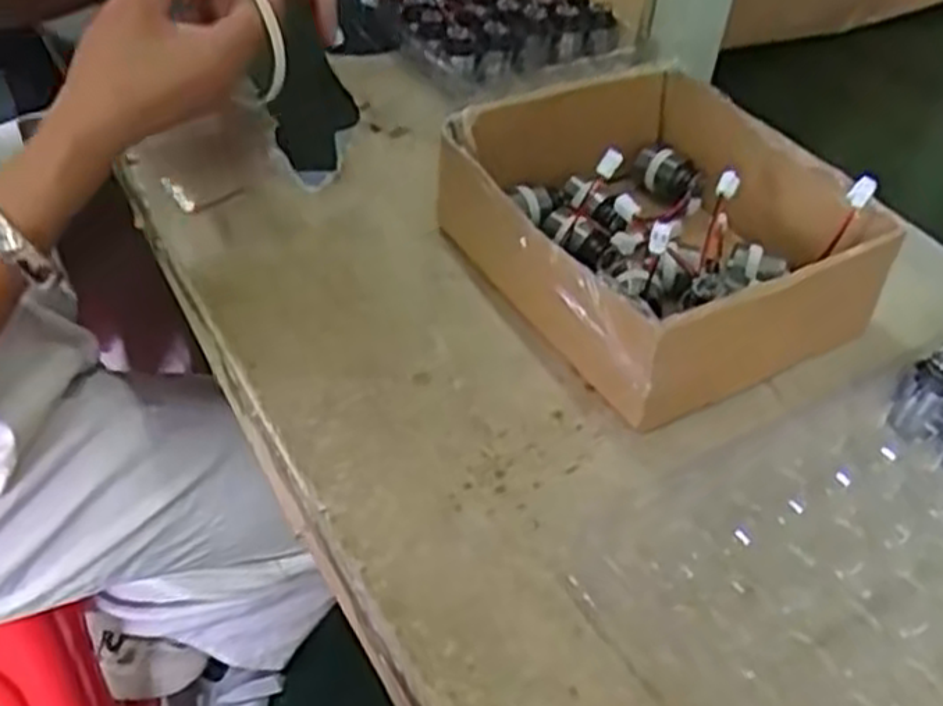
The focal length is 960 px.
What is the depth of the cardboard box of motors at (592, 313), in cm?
55.8
